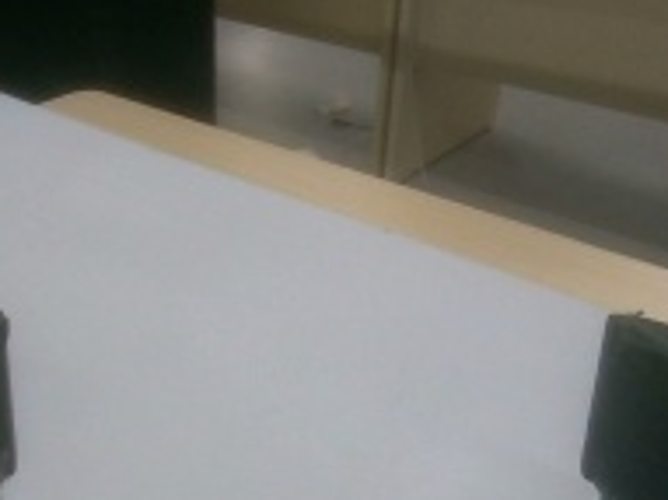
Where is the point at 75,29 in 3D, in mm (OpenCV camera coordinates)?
(-540, -460, 1558)

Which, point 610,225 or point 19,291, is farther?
point 610,225

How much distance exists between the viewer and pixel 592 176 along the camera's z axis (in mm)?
2117

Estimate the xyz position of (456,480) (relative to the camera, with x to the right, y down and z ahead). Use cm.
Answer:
(4.7, 8.9, 29.6)

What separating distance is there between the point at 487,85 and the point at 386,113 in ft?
1.542

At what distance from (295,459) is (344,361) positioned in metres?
0.067

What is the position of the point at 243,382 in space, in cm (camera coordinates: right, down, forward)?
(-4.1, 6.0, 33.7)

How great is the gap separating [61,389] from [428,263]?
213 mm

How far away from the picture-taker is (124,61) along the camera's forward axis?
63.99 inches

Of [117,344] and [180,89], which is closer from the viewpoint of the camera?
[117,344]

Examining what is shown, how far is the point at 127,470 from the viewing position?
28.8 cm

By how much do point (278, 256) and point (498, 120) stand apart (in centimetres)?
207.8

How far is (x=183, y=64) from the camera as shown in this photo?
1559 millimetres

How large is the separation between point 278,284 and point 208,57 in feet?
4.023

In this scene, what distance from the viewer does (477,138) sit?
2.297 m

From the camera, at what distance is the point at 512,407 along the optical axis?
0.335m

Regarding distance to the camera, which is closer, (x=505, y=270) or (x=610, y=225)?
(x=505, y=270)

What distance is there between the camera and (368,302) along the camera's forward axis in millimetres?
400

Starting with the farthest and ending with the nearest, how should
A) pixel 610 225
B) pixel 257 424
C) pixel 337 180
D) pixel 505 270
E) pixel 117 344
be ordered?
pixel 610 225 → pixel 337 180 → pixel 505 270 → pixel 117 344 → pixel 257 424

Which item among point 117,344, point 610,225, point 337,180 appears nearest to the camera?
point 117,344

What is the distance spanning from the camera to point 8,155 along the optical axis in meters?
0.534

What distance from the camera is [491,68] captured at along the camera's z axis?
1.742 m

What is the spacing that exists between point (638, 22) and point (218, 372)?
144.1 centimetres
